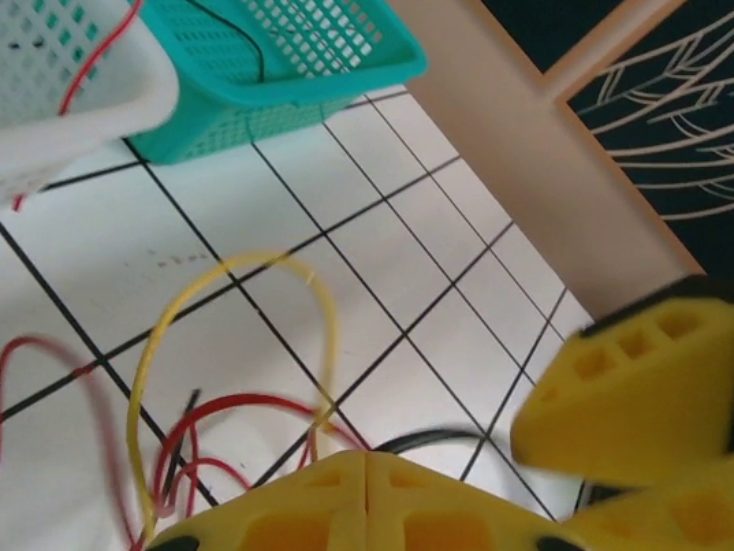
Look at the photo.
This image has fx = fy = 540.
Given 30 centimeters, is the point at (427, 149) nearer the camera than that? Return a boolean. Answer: false
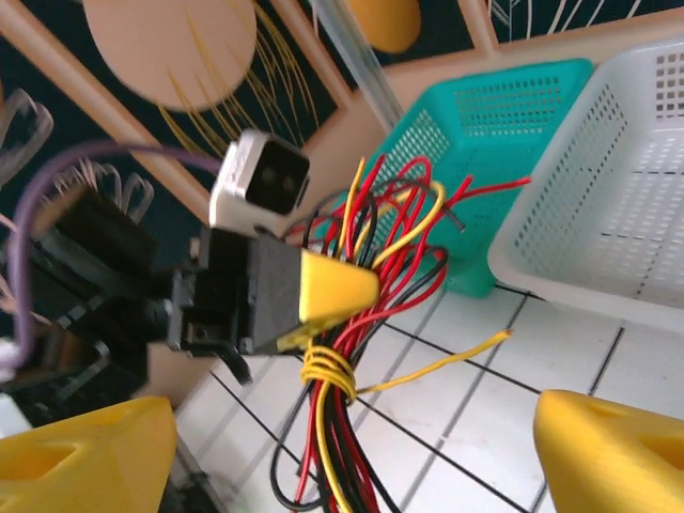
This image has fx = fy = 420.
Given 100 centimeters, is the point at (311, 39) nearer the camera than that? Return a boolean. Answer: true
